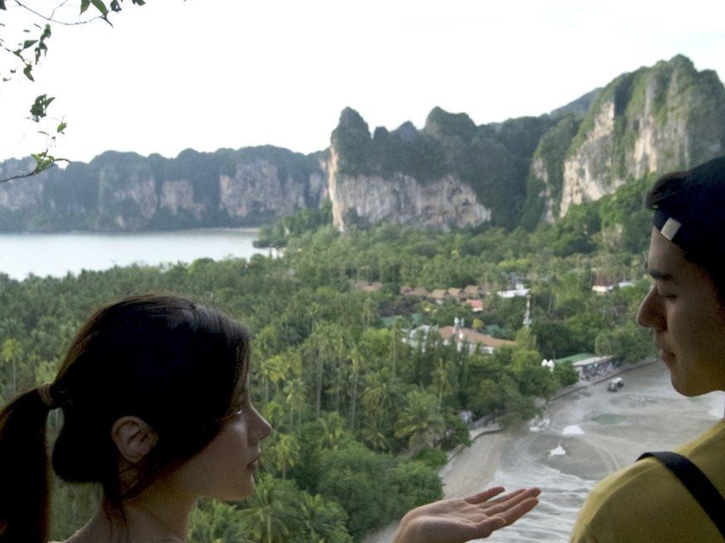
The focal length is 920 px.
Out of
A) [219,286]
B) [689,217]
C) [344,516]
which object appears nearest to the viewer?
[689,217]

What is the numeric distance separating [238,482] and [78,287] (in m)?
34.2

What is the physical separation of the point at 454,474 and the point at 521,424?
3.47 meters

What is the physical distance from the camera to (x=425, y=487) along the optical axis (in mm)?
20942

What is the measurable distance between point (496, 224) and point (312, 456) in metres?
38.1

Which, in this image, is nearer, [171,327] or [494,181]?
[171,327]

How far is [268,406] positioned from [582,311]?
10.6 m

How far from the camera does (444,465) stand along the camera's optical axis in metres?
23.3

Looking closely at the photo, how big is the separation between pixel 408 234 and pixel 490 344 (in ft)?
94.7

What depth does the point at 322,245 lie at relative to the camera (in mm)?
56184

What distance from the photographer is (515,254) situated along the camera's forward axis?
44.3 metres

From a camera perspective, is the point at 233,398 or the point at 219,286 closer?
the point at 233,398

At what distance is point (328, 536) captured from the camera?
59.1ft

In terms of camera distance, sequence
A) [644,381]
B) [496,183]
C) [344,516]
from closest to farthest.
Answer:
[344,516], [644,381], [496,183]

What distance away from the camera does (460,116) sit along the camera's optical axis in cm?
6632

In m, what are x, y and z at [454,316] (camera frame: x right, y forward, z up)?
(3.42, 33.77, -1.71)

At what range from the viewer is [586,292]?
94.5 feet

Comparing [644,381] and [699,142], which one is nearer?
[644,381]

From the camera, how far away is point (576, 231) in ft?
123

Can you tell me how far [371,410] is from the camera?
83.6ft

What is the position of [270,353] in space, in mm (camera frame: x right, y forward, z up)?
(-2553, 26030, -2361)

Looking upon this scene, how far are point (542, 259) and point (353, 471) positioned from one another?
18916 millimetres

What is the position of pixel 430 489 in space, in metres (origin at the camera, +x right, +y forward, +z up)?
(1.57, 20.74, -5.00)
